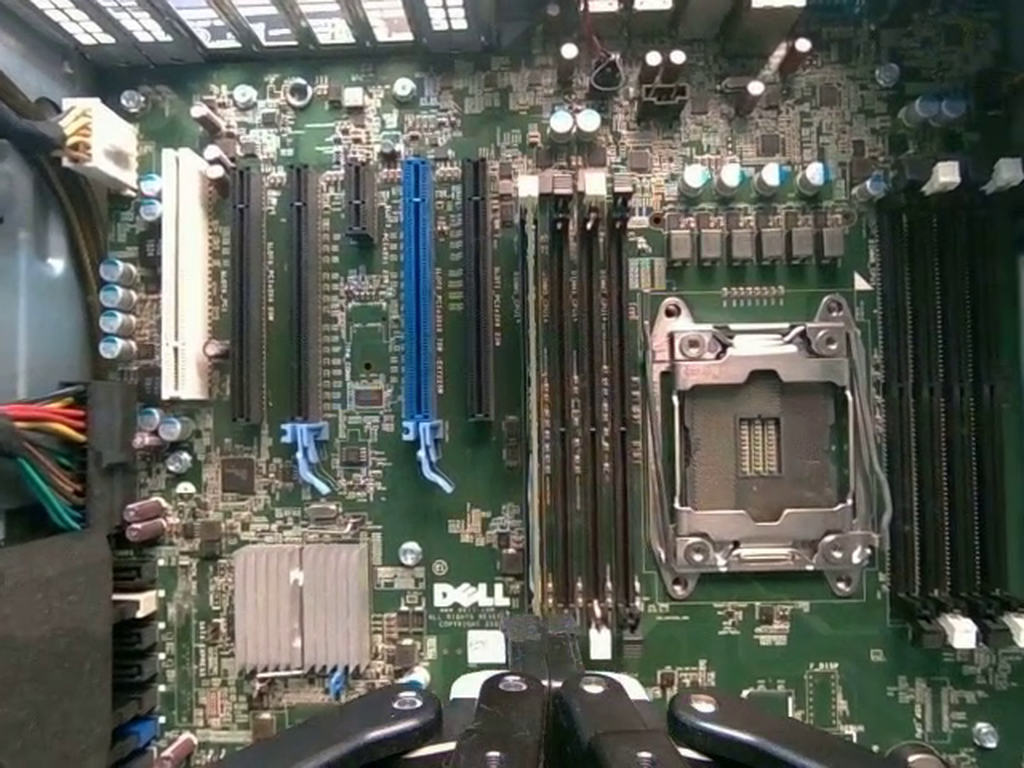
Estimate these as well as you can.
1. need width of the ribbed silver heatsink at pixel [303, 605]
Spell it out.
four centimetres
2. i need the depth for the ribbed silver heatsink at pixel [303, 605]
Spell it out.
twenty-one centimetres
3. Estimate the distance between the camera and the green motherboard at pixel [479, 527]. Spell it out.
twenty-two centimetres
